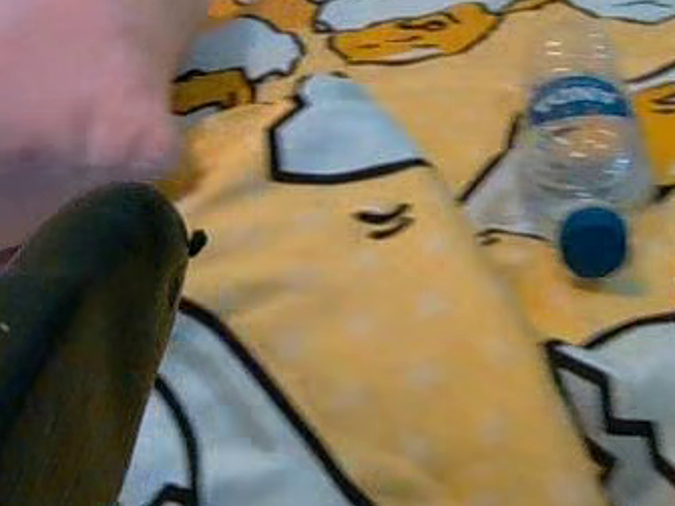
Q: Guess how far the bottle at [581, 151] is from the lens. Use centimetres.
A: ~36 centimetres
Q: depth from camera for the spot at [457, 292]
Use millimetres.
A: ~299 millimetres
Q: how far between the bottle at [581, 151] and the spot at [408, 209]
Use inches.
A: ~4 inches
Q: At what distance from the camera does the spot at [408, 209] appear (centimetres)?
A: ~32 centimetres
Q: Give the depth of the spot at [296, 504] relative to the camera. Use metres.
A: ~0.28 metres
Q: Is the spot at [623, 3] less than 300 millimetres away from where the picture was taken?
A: no
